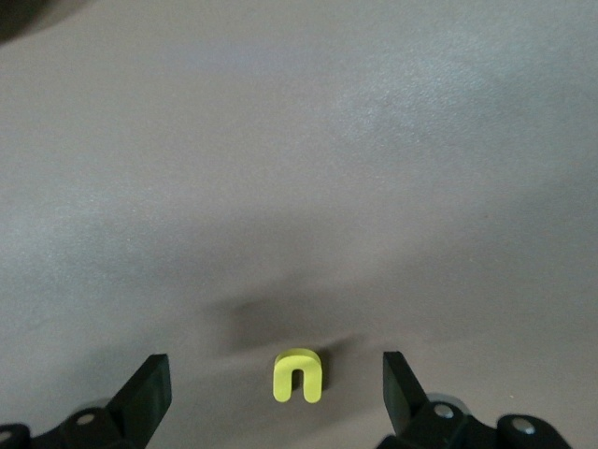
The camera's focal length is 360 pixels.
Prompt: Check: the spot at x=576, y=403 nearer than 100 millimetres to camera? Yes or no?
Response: No.

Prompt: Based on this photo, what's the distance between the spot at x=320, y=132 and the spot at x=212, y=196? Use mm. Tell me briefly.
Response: The distance from the spot at x=320, y=132 to the spot at x=212, y=196 is 58 millimetres.

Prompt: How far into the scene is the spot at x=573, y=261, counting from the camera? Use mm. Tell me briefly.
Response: The spot at x=573, y=261 is at a depth of 175 millimetres.

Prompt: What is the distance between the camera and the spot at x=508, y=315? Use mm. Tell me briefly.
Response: The camera is separated from the spot at x=508, y=315 by 178 millimetres.

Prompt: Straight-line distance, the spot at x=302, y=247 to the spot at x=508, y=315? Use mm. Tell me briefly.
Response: The spot at x=302, y=247 and the spot at x=508, y=315 sit about 108 millimetres from each other.

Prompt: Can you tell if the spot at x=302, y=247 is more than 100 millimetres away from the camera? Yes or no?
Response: Yes.

